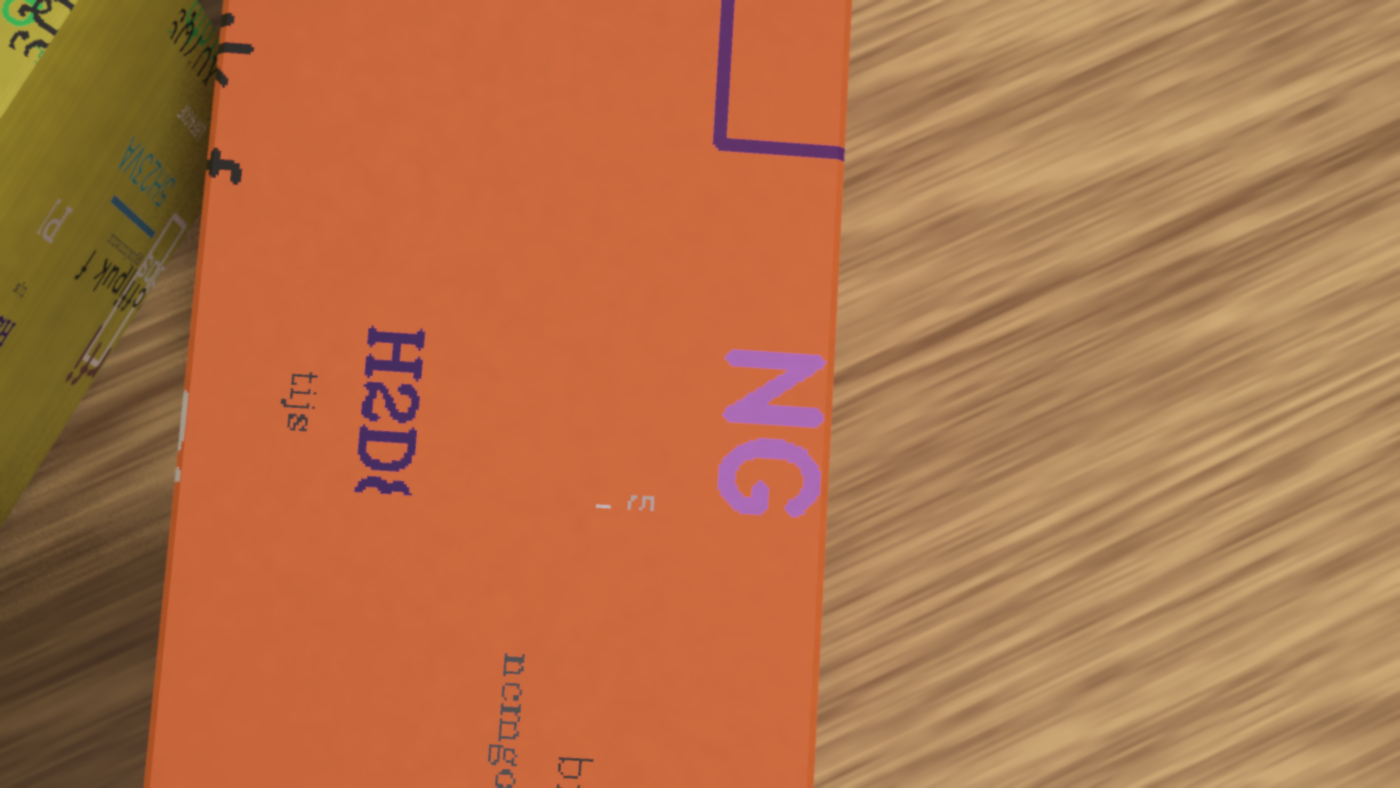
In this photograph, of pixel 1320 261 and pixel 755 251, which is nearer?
pixel 755 251

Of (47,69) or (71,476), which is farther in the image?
(71,476)

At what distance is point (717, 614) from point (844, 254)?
0.320ft

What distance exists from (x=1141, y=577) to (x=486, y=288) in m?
0.123

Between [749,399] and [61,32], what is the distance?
3.30 inches

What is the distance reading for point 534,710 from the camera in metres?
0.181

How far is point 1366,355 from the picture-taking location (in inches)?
10.62

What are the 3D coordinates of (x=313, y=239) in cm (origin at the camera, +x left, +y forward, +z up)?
(4.0, 18.6, 1.6)

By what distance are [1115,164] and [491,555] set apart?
0.133m

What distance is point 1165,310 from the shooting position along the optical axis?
0.269 m

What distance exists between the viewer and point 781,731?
0.596 ft

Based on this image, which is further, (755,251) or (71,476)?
(71,476)

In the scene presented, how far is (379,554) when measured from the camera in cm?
18.2

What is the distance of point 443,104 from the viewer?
0.189 m

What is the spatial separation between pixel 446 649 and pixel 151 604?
9.1cm

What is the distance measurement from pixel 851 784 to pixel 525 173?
11.2 cm

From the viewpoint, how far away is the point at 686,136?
19.0 cm

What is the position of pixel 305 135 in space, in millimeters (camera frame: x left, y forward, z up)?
(41, 188, 27)

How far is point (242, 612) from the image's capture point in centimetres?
18.0

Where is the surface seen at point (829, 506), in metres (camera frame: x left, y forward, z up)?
(-0.019, 0.262, -0.017)

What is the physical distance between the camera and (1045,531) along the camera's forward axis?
10.38 inches
